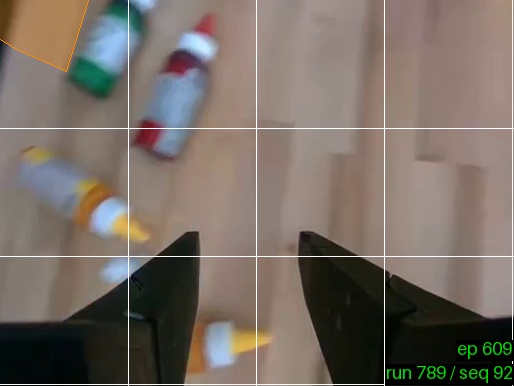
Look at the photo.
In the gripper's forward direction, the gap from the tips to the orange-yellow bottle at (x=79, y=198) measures 139 mm.
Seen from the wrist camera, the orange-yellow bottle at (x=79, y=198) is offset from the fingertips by 115 mm to the left.
